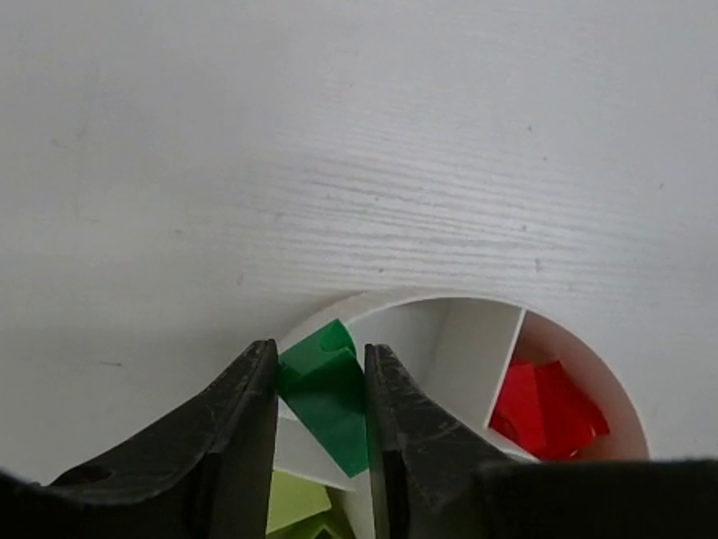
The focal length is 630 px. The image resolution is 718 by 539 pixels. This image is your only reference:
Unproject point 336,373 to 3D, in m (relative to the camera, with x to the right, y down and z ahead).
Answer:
(-0.005, 0.024, 0.144)

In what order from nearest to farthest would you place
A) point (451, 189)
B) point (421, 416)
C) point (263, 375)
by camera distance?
point (421, 416), point (263, 375), point (451, 189)

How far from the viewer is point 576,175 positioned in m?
0.310

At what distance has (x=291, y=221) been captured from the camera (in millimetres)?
285

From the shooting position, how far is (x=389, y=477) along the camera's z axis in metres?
0.074

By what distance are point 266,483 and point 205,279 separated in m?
0.164

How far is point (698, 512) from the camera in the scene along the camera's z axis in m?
0.032

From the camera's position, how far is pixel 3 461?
0.263 metres

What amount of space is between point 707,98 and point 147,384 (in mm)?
308

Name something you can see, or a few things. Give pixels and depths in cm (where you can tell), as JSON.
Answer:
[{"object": "green brick", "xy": [331, 397], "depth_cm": 14.5}, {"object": "white dish", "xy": [454, 306]}]

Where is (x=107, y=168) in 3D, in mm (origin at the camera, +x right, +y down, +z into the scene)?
(-109, -44, 270)

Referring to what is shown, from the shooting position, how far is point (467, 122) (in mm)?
299

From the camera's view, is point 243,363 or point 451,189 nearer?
point 243,363

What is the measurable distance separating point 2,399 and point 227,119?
6.15 inches

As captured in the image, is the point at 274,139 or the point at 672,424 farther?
the point at 672,424

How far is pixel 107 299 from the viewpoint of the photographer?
0.887 ft

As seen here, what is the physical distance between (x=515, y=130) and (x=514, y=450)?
16.8cm

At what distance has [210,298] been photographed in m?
0.278
